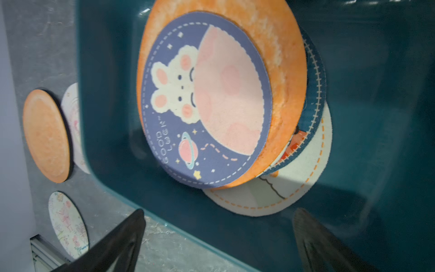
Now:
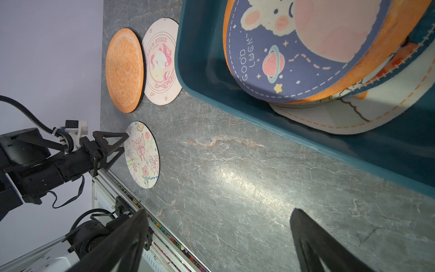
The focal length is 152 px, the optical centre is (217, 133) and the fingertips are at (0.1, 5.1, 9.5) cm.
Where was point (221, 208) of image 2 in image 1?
out of view
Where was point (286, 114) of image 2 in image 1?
[213, 195]
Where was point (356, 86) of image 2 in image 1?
[267, 168]
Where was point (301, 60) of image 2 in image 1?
[211, 150]
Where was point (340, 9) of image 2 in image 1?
[233, 105]
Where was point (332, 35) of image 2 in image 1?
[232, 128]
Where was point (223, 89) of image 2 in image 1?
[150, 167]
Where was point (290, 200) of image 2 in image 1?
out of view
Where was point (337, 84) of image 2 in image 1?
[247, 173]
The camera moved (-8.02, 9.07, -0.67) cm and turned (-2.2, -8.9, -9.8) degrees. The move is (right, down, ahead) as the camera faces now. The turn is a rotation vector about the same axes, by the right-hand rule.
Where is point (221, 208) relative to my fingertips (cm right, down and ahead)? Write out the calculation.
Same point in image 1: out of view, so can't triangulate
Estimated depth ≈ 30.2 cm
Right of the camera ≈ 0.8 cm
Down from the camera ≈ 13.8 cm
From the fingertips = (right, down, depth) − fingertips = (0.8, 13.8, 30.2) − (0.1, 5.1, 9.5) = (0.7, 8.7, 20.7) cm
Between the fingers? no
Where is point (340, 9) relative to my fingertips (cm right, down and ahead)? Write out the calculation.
Same point in image 1: (233, 105)
Lens distortion: small
With the camera's turn undone = (233, 105) rotated by (2.2, 8.9, 9.8) degrees = (263, 103)
Disparity in y = 103 − 9 = 94 px
Pixels from centre = 103 − 133 = -30 px
Depth = (focal length × move down − pixels from centre × move ahead) ÷ disparity = (152 × 9.07 − (-30) × (-0.67)) ÷ 94 = (1378.64 − 20.1) ÷ 94 = 1358.54 ÷ 94 = 14.5 cm
Right of the camera ≈ 11.7 cm
Down from the camera ≈ -11.0 cm
From the fingertips = (right, down, depth) − fingertips = (11.7, -11.0, 14.5) − (0.1, 5.1, 9.5) = (11.6, -16.1, 5.0) cm
Between the fingers? no
